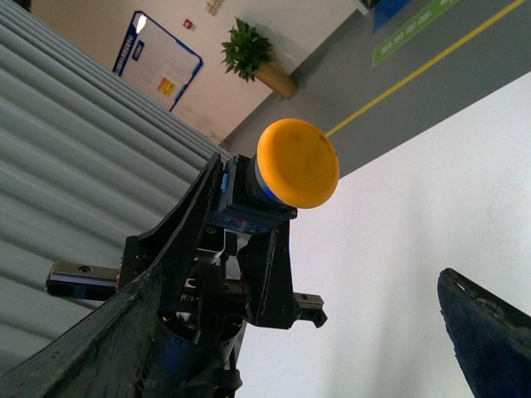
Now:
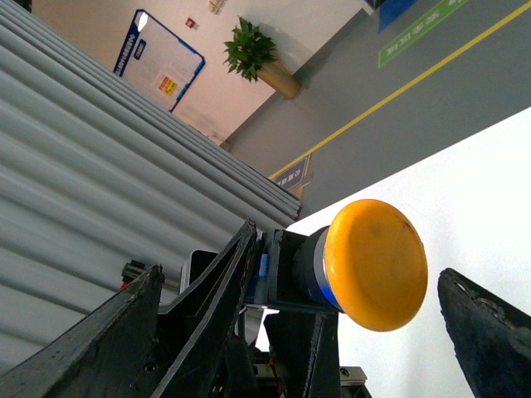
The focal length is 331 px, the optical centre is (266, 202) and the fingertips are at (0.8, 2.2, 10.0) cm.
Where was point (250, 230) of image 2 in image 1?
[216, 158]
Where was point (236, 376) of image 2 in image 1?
[208, 285]
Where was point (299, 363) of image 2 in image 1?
[260, 275]
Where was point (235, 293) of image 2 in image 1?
[203, 205]
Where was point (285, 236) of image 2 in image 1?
[241, 159]
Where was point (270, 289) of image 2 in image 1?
[228, 198]
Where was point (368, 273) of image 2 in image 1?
[288, 164]
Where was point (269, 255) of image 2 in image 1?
[229, 174]
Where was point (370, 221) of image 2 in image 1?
[291, 130]
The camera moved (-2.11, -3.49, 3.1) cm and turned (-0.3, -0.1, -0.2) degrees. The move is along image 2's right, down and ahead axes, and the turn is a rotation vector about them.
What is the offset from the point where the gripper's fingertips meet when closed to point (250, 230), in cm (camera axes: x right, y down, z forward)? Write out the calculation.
Same point in image 1: (216, 158)
Lens distortion: small
Without the rotation = (216, 158) rotated by (0.3, 0.1, 0.2) degrees = (217, 156)
Disparity in y = 156 − 230 = -74 px
Pixels from centre = 156 − 202 = -46 px
Depth = (focal length × move down − pixels from centre × move ahead) / disparity = (331 × (-3.49) − (-46) × 3.1) / (-74) = (-1155.19 − (-142.6)) / (-74) = -1012.59 / (-74) = 13.7 cm
Right of the camera = (x − centre x) × depth / focal length = (250 − 266) × 13.7 / 331 = -0.7 cm
Down from the camera = (y − centre y) × depth / focal length = (230 − 202) × 13.7 / 331 = 1.2 cm
From the fingertips = (right, down, depth) − fingertips = (-0.7, 1.2, 13.7) − (0.8, 2.2, 10.0) = (-1.5, -1.0, 3.7) cm
Between the fingers? no
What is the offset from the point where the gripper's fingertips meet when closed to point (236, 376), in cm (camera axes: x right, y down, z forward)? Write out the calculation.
Same point in image 1: (208, 285)
Lens distortion: small
Without the rotation = (208, 285) rotated by (0.3, 0.1, 0.2) degrees = (208, 283)
Disparity in y = 283 − 376 = -93 px
Pixels from centre = 283 − 202 = 81 px
Depth = (focal length × move down − pixels from centre × move ahead) / disparity = (331 × (-3.49) − 81 × 3.1) / (-93) = (-1155.19 − 251.1) / (-93) = -1406.29 / (-93) = 15.1 cm
Right of the camera = (x − centre x) × depth / focal length = (236 − 266) × 15.1 / 331 = -1.4 cm
Down from the camera = (y − centre y) × depth / focal length = (376 − 202) × 15.1 / 331 = 7.9 cm
From the fingertips = (right, down, depth) − fingertips = (-1.4, 7.9, 15.1) − (0.8, 2.2, 10.0) = (-2.2, 5.7, 5.1) cm
Between the fingers? no
